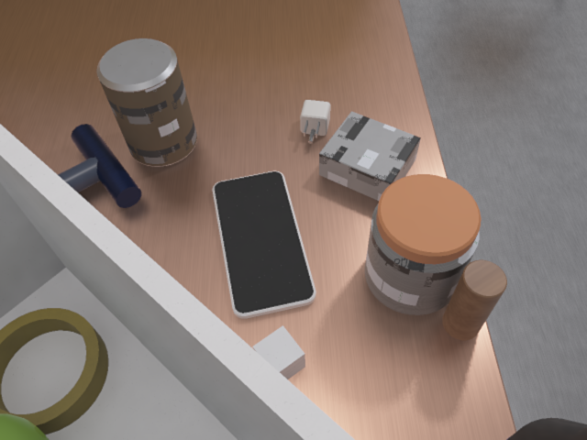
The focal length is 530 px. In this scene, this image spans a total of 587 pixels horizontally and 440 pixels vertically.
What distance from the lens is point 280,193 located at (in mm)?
521

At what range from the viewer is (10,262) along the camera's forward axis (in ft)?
1.426

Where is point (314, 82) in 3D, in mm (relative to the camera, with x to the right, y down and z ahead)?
(24, -163, 626)

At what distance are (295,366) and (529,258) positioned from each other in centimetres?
103.7

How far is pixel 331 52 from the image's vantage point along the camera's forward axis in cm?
65.6

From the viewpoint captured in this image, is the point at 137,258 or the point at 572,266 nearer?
the point at 137,258

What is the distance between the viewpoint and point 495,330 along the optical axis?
1175 millimetres

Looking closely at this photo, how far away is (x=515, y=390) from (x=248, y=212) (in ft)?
2.810

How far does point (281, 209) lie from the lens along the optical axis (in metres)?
0.510

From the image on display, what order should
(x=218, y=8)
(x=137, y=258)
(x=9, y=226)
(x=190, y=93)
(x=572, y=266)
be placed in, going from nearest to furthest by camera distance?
(x=137, y=258) < (x=9, y=226) < (x=190, y=93) < (x=218, y=8) < (x=572, y=266)

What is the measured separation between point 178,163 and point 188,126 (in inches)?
1.72

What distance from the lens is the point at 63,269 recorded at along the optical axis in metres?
0.486

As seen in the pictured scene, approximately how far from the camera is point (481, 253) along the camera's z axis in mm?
1290

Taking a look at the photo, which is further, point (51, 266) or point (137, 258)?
point (51, 266)

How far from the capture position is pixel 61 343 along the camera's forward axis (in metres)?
0.445

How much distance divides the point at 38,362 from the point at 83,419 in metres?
0.066

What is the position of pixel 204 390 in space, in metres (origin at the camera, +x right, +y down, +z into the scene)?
(-0.055, 0.106, 0.327)
